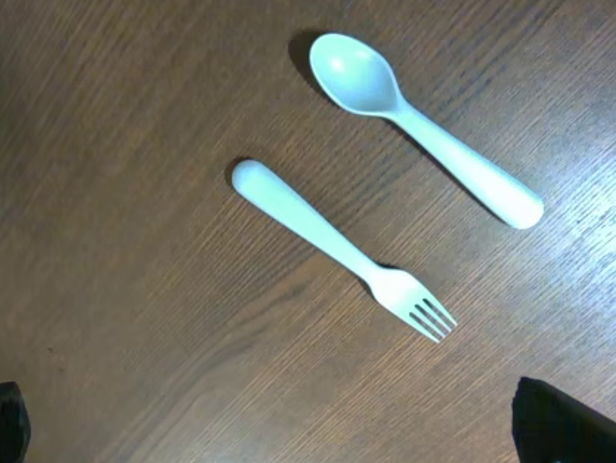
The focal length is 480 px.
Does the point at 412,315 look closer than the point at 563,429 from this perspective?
No

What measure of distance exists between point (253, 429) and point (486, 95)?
0.858 ft

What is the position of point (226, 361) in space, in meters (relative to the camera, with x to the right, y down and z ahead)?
(-0.056, 0.088, 0.320)

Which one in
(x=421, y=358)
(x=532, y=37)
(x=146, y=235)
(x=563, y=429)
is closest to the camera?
(x=563, y=429)

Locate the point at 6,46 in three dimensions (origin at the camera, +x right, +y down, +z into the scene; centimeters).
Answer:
(-17.9, -11.0, 26.6)

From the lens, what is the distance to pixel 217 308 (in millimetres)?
310

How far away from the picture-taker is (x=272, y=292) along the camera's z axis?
1.007 ft

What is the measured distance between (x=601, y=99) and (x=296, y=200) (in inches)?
6.89

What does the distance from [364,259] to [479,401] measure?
0.13 m

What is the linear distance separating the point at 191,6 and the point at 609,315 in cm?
30.9

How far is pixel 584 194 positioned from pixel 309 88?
0.555 feet

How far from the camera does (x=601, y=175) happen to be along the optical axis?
11.36 inches

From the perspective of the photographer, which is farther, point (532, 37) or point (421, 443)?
point (421, 443)

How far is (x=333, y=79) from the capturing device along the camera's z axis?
26.5 cm

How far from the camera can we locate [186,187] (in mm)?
289

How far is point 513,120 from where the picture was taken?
0.28 m

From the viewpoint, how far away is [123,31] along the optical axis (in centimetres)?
26.5

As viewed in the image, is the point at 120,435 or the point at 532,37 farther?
the point at 120,435

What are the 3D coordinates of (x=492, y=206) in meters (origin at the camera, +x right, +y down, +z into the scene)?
(0.104, -0.014, 0.286)

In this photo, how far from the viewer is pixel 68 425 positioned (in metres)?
0.34

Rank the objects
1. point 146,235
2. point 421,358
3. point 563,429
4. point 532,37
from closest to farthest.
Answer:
point 563,429 < point 532,37 < point 146,235 < point 421,358

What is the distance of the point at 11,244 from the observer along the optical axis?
0.30 meters
